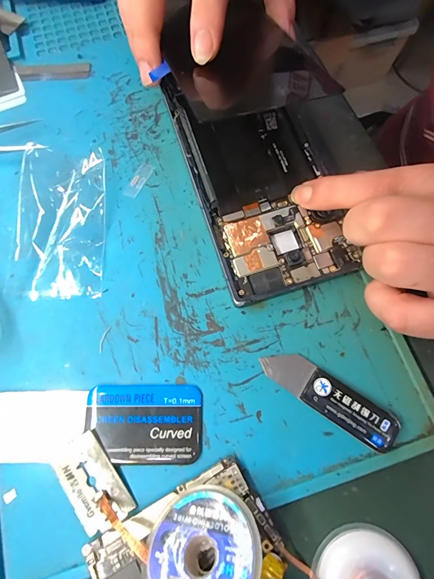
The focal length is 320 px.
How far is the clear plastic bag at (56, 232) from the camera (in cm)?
18.3
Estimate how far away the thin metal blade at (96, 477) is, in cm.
14.1
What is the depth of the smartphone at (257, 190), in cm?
18.7
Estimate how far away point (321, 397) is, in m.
0.15
